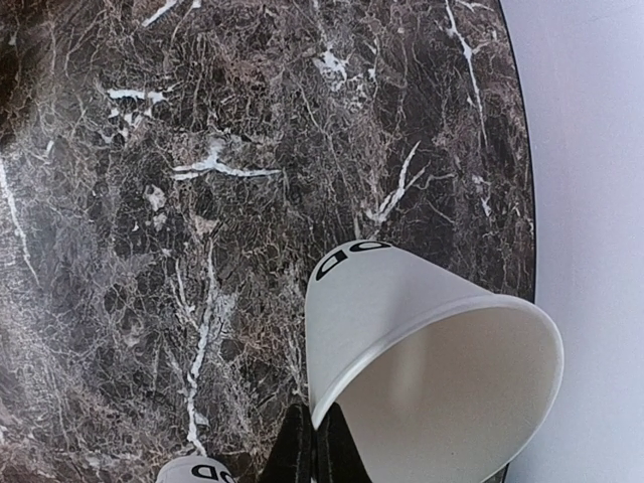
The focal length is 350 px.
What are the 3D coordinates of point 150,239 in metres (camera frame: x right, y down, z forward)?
(-0.101, -0.001, 0.200)

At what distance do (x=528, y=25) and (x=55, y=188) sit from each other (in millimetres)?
506

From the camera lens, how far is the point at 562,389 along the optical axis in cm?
32.5

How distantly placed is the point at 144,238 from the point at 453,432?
0.647 feet

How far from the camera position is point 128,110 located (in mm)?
188

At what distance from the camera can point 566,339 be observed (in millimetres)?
326

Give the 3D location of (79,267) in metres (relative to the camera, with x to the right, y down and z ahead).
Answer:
(-0.147, 0.016, 0.183)

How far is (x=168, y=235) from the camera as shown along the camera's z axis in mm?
204

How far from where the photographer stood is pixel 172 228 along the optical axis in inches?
8.06

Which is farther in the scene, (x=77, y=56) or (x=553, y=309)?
(x=553, y=309)

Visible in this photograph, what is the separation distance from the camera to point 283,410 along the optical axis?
23.8 centimetres

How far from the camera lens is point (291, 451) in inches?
2.67

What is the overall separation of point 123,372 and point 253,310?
0.101 meters

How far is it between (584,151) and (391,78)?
0.774 feet

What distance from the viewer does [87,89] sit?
176mm

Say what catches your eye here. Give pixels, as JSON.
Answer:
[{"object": "cup", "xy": [403, 322]}]

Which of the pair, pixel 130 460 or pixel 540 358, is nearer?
pixel 540 358

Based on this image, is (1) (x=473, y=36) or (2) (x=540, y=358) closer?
(2) (x=540, y=358)
